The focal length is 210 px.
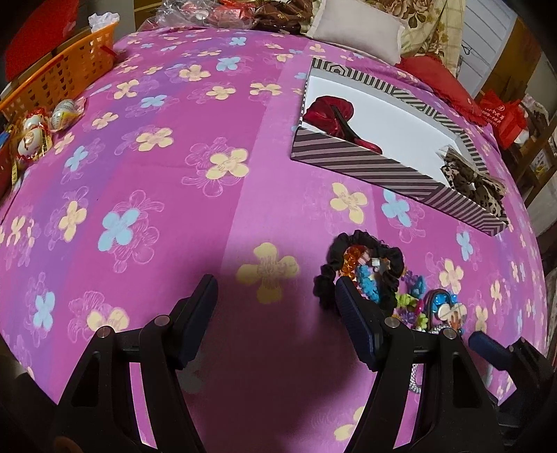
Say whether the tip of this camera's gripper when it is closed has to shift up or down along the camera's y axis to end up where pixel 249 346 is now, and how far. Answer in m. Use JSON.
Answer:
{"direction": "down", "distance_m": 0.037}

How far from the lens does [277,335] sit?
12.0 cm

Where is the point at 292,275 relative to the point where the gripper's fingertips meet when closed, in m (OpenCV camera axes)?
(0.011, -0.003, 0.009)

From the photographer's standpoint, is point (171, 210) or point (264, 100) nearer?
point (171, 210)

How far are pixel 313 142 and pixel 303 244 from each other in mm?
82

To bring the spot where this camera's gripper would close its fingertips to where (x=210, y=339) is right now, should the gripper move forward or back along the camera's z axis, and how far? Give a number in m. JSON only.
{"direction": "back", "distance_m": 0.018}

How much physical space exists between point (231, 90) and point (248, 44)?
0.269 metres

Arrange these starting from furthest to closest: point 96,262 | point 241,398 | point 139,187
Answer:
point 139,187, point 96,262, point 241,398

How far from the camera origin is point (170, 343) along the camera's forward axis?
2.55 inches

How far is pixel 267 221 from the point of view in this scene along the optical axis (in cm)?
15.5

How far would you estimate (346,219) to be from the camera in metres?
0.166

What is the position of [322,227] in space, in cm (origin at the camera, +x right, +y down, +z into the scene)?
(3.6, -0.1, 16.0)

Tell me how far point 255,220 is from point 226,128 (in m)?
0.110

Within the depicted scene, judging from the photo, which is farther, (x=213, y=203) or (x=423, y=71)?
(x=423, y=71)

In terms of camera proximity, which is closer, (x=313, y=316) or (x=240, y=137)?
(x=313, y=316)

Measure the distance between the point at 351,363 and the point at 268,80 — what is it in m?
0.343

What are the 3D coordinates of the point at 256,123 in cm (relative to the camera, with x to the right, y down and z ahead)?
(-2.0, -11.0, 20.6)

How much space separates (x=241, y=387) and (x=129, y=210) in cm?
15.0

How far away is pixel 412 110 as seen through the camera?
0.939ft

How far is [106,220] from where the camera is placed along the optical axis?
13.5 centimetres

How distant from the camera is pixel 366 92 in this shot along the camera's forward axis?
289 mm

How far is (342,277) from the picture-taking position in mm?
111

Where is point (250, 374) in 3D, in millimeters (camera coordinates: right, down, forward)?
(-15, 88, 106)

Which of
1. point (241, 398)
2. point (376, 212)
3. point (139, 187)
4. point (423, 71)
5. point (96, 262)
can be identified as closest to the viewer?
point (241, 398)

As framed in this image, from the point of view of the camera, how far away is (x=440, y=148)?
263mm

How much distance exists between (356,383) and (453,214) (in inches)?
8.35

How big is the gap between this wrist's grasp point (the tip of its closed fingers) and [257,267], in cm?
1.7
